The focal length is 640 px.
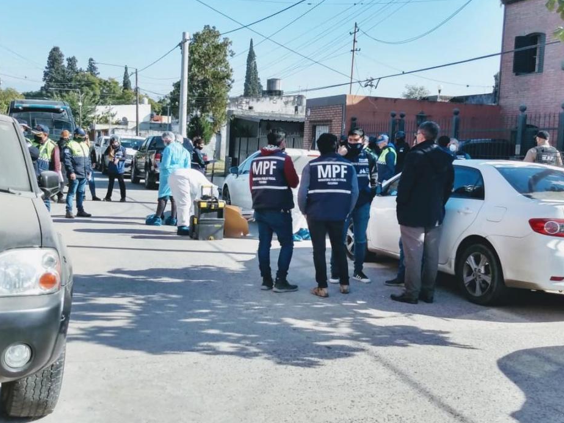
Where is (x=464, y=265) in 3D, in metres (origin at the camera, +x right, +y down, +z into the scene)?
(2.10, 0.62, 7.33)

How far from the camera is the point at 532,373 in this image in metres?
4.96

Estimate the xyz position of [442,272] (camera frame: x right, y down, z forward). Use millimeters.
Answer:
(2133, 809, 8450)

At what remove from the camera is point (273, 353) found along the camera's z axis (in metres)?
5.27

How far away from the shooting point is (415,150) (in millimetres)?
6993

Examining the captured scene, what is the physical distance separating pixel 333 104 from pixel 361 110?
1.15 m

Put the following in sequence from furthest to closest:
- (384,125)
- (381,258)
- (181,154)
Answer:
(384,125)
(181,154)
(381,258)

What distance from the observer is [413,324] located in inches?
250

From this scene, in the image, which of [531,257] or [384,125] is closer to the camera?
[531,257]

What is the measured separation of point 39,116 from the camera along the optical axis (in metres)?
24.2

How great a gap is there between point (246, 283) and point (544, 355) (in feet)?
12.2

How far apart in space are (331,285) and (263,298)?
45.6 inches

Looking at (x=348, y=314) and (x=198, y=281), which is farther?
(x=198, y=281)

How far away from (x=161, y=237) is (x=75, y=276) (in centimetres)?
367

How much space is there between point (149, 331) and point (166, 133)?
7.30 m

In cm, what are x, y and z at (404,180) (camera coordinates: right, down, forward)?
(136, -34, 703)

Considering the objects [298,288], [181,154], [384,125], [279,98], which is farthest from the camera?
[279,98]

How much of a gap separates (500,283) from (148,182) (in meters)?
17.4

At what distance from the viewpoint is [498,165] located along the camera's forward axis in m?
7.35

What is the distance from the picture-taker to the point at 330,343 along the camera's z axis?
18.4 ft

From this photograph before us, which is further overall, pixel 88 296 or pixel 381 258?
pixel 381 258

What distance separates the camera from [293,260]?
387 inches

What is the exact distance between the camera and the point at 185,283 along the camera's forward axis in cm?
784
